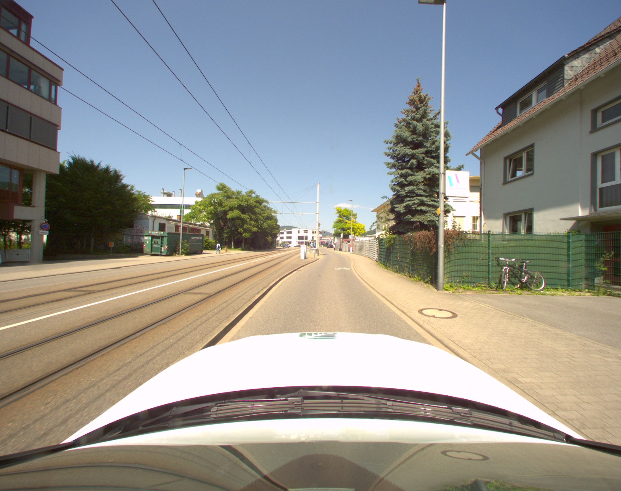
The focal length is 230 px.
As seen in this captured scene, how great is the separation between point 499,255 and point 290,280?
24.6 ft

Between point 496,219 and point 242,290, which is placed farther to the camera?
point 496,219

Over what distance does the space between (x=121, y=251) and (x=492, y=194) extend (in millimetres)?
32243

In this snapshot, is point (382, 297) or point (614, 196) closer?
point (382, 297)

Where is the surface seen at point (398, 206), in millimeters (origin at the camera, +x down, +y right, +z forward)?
(-2392, 5408, 15116)

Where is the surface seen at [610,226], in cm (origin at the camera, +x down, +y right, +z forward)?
(-61, 1049, 824)

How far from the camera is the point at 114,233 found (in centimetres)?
2741

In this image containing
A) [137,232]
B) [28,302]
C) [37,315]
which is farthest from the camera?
[137,232]

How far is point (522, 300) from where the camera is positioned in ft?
19.8

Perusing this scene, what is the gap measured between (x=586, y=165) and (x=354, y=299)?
34.4 ft

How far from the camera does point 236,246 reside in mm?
50750

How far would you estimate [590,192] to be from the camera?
8613 mm

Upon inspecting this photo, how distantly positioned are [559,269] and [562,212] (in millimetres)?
3683

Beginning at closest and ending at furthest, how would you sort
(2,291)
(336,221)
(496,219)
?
(2,291)
(496,219)
(336,221)

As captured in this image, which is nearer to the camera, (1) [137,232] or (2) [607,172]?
(2) [607,172]

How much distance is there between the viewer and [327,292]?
7.31m

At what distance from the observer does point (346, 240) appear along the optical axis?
59367 millimetres

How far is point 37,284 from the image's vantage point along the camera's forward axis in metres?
8.03

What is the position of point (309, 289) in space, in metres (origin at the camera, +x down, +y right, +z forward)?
(1.52, -0.18, 7.96)

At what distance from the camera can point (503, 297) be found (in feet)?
20.6

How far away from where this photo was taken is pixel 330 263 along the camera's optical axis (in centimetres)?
1929

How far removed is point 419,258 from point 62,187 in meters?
29.0

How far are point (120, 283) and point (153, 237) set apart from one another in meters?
18.3
